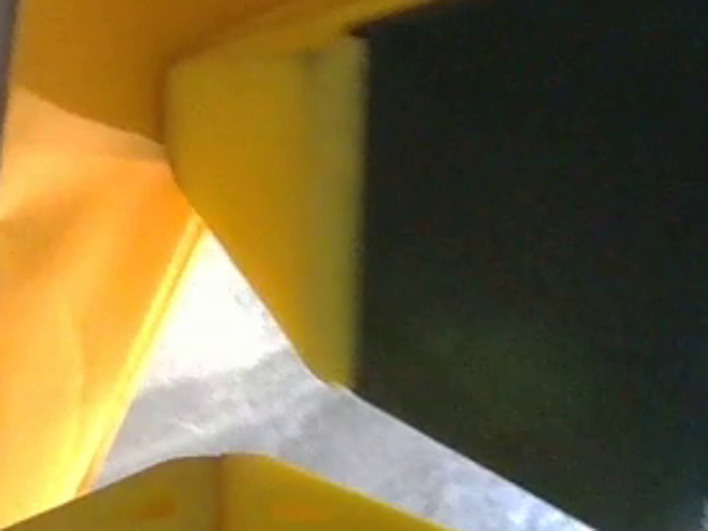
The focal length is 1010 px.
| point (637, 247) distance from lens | 84 millimetres |
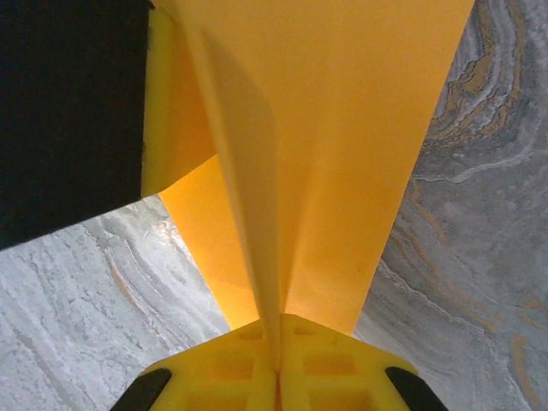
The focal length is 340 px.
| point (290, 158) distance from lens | 99 millimetres |
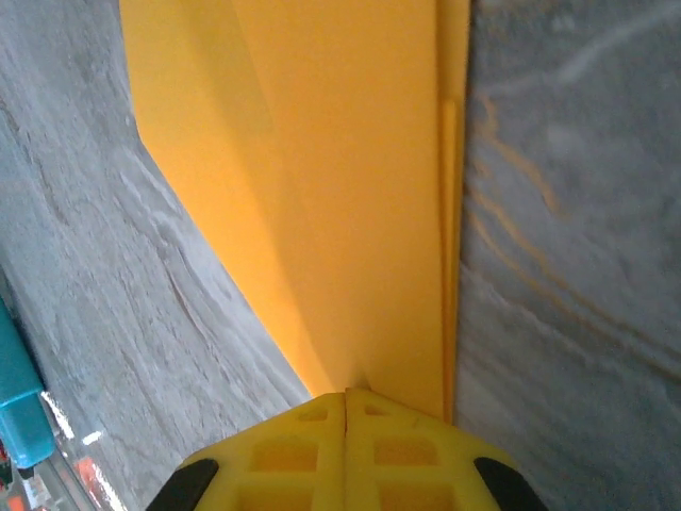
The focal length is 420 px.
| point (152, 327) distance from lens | 148 millimetres |
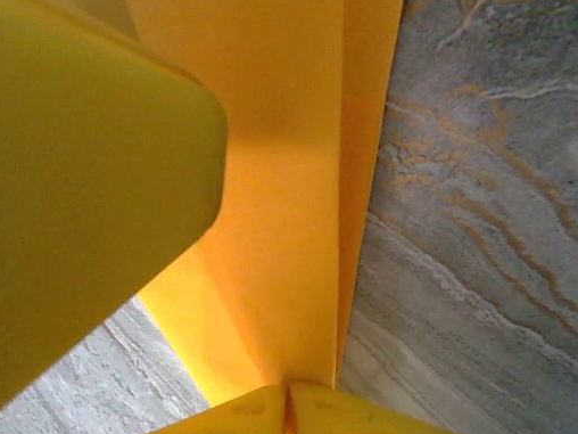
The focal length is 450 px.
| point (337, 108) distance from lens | 67 millimetres |
